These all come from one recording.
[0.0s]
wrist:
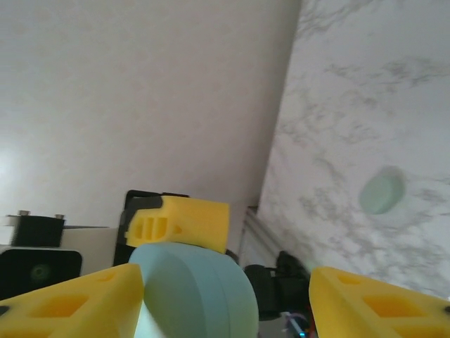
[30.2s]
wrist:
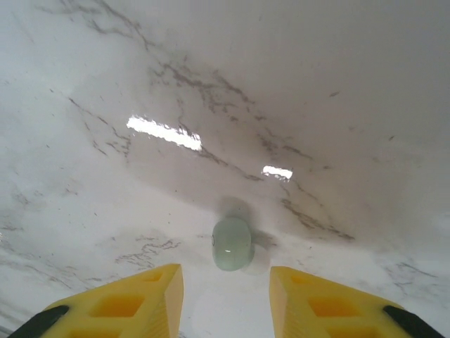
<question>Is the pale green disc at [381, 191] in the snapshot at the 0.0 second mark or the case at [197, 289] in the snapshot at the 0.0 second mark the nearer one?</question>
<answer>The case.</answer>
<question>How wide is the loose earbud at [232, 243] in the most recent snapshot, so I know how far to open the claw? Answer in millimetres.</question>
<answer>15 millimeters.</answer>
